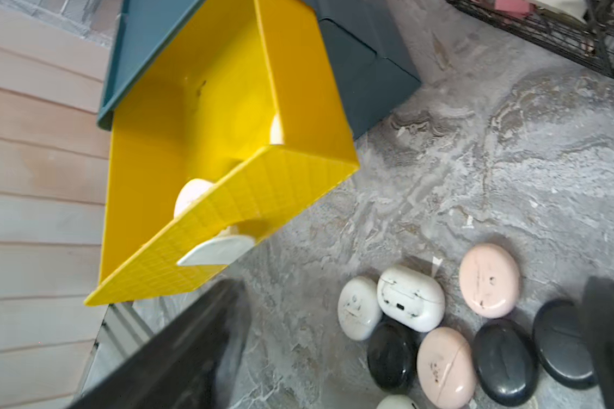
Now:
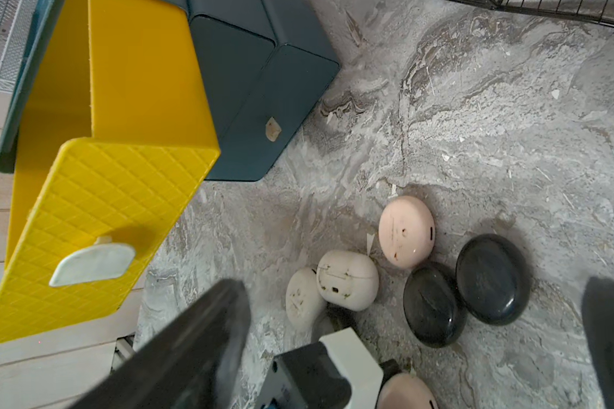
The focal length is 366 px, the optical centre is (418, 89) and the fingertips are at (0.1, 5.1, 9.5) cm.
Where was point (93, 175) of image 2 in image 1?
[263, 175]
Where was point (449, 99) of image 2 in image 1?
[544, 149]
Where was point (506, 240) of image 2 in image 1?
[598, 302]
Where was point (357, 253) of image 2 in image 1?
[423, 274]
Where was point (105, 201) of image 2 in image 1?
[255, 197]
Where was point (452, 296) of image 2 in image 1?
[529, 353]
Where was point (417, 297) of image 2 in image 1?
[491, 350]
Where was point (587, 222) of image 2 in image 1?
out of view
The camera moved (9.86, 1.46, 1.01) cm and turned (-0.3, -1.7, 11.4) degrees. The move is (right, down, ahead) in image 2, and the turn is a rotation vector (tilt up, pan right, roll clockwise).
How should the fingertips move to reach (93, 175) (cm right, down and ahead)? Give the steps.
Same point in image 1: (263, 175)
Lens distortion: small
Without the rotation = (263, 175) rotated by (0.3, 1.7, -11.4) degrees = (295, 200)
Shift in x = 295 − 93 = 202 px
Pixels from centre = 295 − 418 = -123 px
Depth = (focal length × move right − pixels from centre × move ahead) / shift = (366 × 9.86 − (-123) × 1.01) / 202 = (3608.76 − (-124.23)) / 202 = 3732.99 / 202 = 18.5 cm
Right of the camera ≈ -16.5 cm
Down from the camera ≈ 4.1 cm
From the fingertips = (right, down, depth) − fingertips = (-16.5, 4.1, 18.5) − (0.1, 5.1, 9.5) = (-16.6, -1.0, 9.0) cm
Would the fingertips close on that exact spot? no
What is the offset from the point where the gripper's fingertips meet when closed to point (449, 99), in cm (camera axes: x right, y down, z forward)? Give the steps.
Same point in image 1: (544, 149)
Lens distortion: small
Without the rotation = (544, 149) rotated by (0.3, 1.7, -11.4) degrees = (565, 120)
Shift in x = 565 − 449 = 116 px
Pixels from centre = 565 − 418 = 147 px
Depth = (focal length × move right − pixels from centre × move ahead) / shift = (366 × 9.86 − 147 × 1.01) / 116 = (3608.76 − 148.47) / 116 = 3460.29 / 116 = 29.8 cm
Right of the camera = (x − centre x) × depth / focal length = (449 − 418) × 29.8 / 366 = 2.5 cm
Down from the camera = (y − centre y) × depth / focal length = (99 − 89) × 29.8 / 366 = 0.8 cm
From the fingertips = (right, down, depth) − fingertips = (2.5, 0.8, 29.8) − (0.1, 5.1, 9.5) = (2.4, -4.3, 20.3) cm
Would the fingertips close on that exact spot? no
